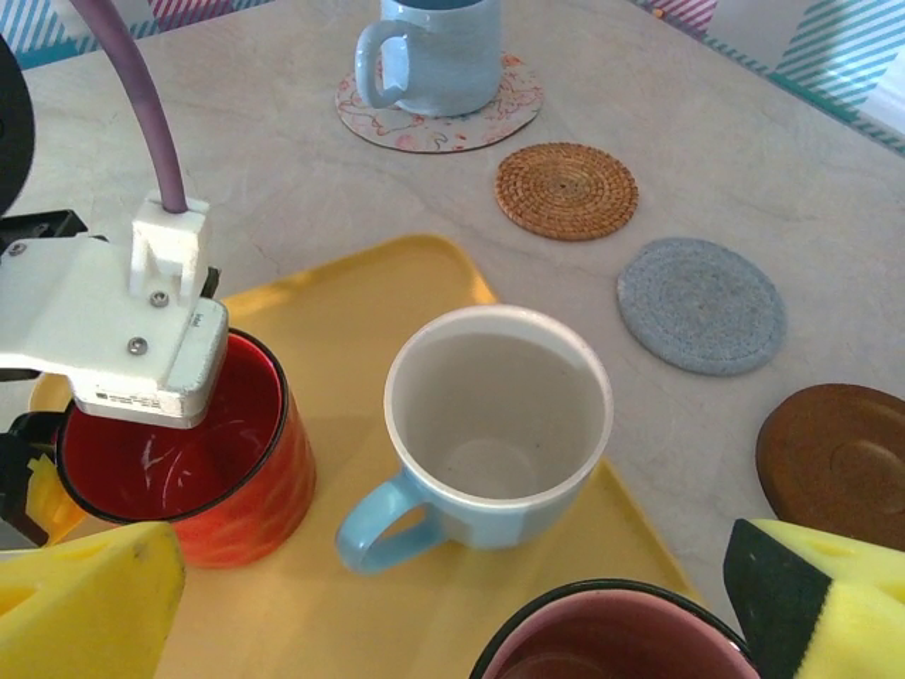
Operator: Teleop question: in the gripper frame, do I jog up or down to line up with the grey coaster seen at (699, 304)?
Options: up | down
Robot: down
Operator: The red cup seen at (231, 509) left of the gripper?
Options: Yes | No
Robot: Yes
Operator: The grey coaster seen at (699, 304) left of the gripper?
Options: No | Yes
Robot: No
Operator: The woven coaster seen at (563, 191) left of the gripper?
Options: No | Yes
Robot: No
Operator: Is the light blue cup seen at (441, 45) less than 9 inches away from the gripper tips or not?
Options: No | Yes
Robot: No
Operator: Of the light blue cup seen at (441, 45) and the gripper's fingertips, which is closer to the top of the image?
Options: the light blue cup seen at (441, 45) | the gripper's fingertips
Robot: the light blue cup seen at (441, 45)
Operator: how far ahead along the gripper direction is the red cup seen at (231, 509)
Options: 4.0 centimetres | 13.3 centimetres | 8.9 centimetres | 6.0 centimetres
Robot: 8.9 centimetres
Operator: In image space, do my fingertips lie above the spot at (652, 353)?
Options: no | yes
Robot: no
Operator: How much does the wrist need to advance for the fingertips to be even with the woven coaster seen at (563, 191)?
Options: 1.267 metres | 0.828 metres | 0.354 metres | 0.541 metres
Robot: 0.354 metres
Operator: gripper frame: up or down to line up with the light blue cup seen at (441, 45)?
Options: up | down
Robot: up
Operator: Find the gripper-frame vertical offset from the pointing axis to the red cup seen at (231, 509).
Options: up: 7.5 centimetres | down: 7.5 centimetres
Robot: down: 7.5 centimetres
